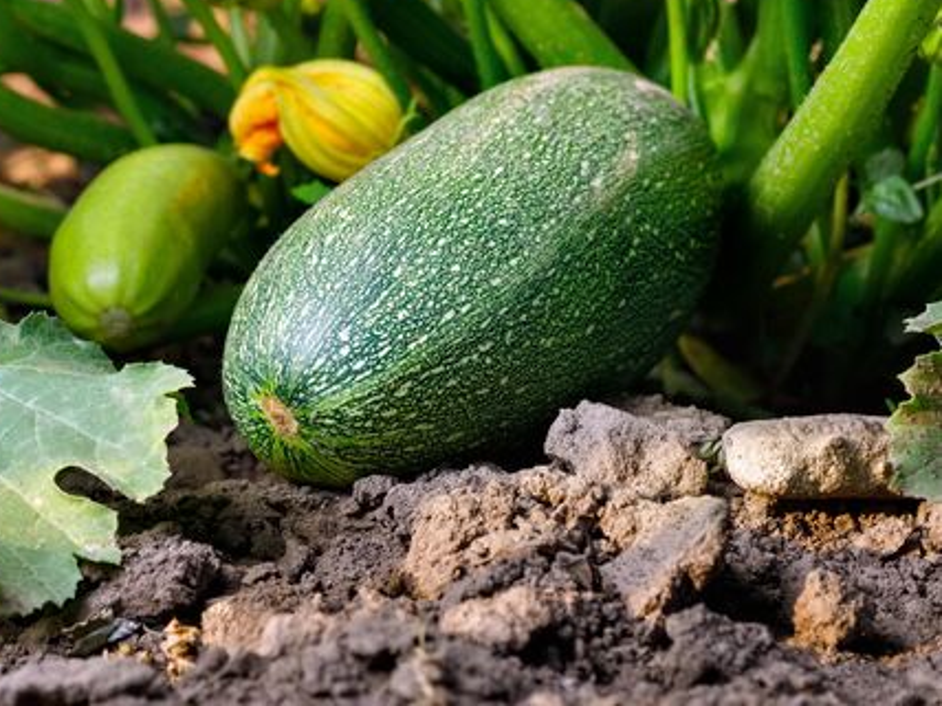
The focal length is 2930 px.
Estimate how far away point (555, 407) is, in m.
1.180
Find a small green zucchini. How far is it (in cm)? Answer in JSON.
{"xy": [141, 243], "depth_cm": 128.9}
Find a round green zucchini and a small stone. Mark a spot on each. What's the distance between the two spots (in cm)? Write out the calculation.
Round green zucchini: pixel (478, 280), depth: about 116.5 cm
Small stone: pixel (811, 456), depth: about 111.3 cm
Gap in the image plane: about 13.7 cm
Depth gap = 116.5 - 111.3 = 5.2 cm
Straight-line distance = sqrt(gap in the image plane^2 + depth gap^2) = sqrt(13.7^2 + 5.2^2) = 14.7 cm
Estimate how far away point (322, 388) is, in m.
1.152
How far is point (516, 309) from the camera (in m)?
1.162
